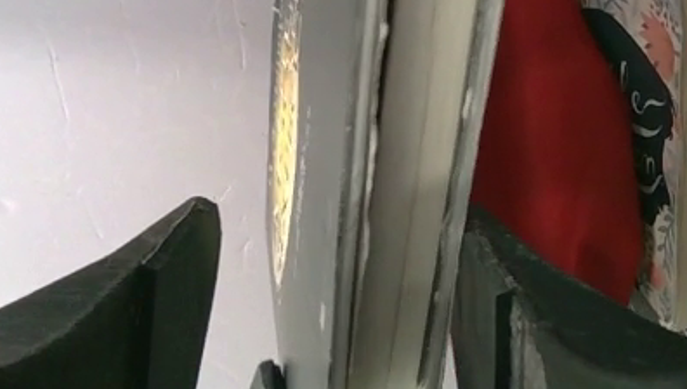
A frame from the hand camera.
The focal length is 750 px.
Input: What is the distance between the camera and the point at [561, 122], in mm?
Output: The point at [561, 122] sits about 360 mm away.
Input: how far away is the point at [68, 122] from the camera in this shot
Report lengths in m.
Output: Looks like 0.773 m.
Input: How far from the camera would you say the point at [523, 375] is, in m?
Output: About 0.067 m from the camera.
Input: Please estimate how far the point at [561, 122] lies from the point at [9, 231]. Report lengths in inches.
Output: Around 23.7 in.
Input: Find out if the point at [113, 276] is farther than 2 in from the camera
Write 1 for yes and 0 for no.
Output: 1
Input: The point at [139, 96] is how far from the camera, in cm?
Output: Roughly 78.5 cm.
